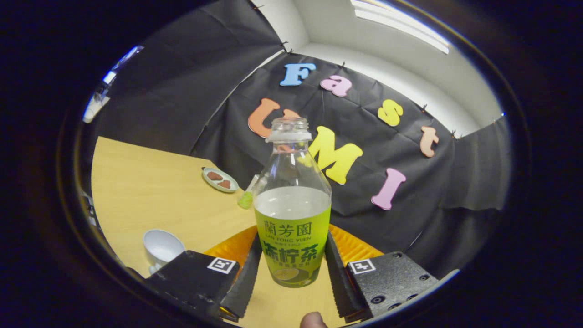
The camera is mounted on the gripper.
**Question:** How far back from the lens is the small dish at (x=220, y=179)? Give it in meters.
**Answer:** 0.61 m

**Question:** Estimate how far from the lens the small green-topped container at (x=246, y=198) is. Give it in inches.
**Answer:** 22 in

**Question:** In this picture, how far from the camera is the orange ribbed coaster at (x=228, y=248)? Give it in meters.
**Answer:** 0.09 m

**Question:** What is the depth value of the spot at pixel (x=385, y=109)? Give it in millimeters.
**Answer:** 810 mm

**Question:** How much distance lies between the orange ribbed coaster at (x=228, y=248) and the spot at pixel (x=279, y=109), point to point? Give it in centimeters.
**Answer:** 101 cm

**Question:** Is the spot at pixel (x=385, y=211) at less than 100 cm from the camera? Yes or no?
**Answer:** yes

